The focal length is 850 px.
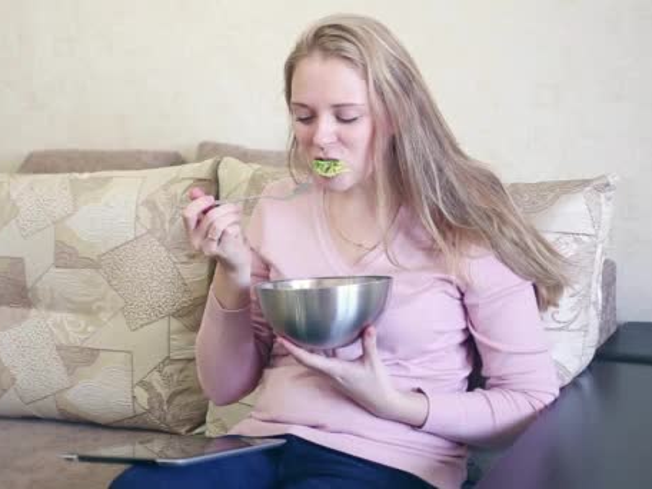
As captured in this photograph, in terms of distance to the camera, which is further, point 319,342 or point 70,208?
point 70,208

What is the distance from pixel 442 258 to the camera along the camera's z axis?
1.21 meters

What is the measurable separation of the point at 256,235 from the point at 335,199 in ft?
0.44

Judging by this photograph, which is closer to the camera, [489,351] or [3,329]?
[489,351]

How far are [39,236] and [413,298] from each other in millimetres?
888

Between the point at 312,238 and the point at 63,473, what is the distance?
2.08 feet

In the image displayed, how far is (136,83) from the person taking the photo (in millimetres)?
2042

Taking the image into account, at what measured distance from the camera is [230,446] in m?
1.08

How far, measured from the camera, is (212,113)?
1.96 meters

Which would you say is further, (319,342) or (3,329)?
(3,329)

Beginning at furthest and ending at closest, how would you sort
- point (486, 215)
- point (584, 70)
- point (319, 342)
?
point (584, 70) > point (486, 215) > point (319, 342)

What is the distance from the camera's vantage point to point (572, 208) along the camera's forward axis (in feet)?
4.32

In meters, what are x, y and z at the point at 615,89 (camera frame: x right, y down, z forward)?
(0.53, -0.29, 1.59)

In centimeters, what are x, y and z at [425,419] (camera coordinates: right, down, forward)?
(13, 23, 112)

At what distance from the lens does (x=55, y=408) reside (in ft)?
5.54

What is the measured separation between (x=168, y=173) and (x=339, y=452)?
0.76 metres

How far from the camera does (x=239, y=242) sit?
114cm

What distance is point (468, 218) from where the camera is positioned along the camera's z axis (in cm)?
120

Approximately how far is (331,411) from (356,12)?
3.09 feet

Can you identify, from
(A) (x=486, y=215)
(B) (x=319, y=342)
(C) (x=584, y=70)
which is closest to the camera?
(B) (x=319, y=342)

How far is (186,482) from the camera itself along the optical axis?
3.51ft

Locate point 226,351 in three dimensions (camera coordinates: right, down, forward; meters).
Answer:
(-0.15, 0.16, 1.27)

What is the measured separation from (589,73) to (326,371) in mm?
869
